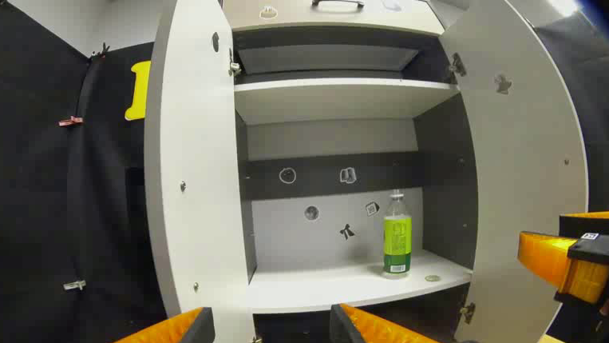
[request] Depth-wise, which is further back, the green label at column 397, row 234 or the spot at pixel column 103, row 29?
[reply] It's the spot at pixel column 103, row 29.
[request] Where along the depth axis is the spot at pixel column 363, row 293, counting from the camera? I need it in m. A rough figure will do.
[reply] About 0.44 m.
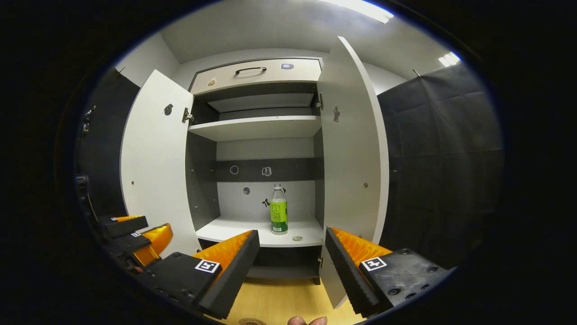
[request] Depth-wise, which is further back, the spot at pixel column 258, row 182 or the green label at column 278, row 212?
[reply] It's the spot at pixel column 258, row 182.
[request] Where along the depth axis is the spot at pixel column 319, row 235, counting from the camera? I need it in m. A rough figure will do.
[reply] About 0.49 m.
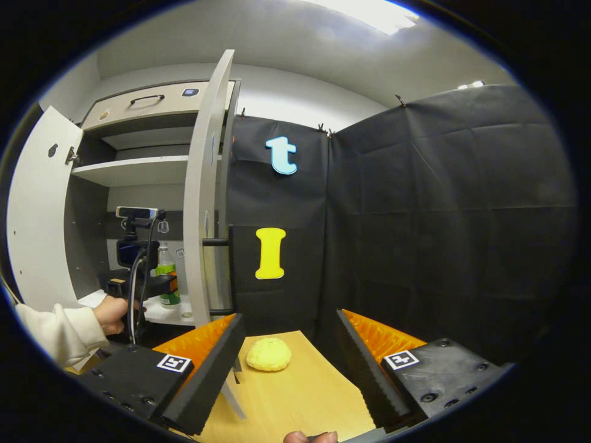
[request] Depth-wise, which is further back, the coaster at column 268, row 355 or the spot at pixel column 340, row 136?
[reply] It's the spot at pixel column 340, row 136.
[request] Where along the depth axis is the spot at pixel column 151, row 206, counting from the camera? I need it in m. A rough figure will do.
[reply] About 0.62 m.
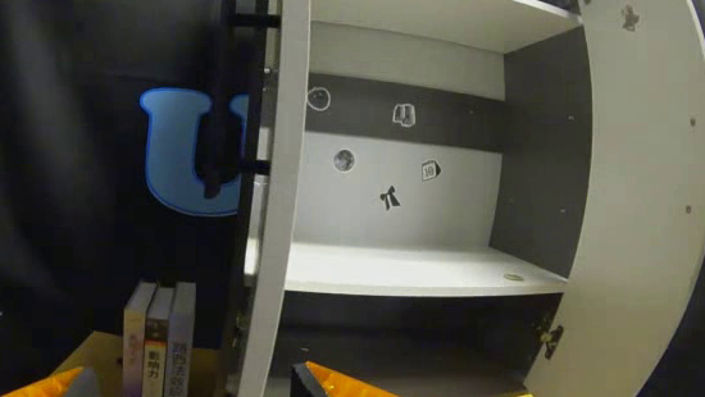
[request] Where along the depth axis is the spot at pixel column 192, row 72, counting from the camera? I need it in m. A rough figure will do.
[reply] About 0.82 m.
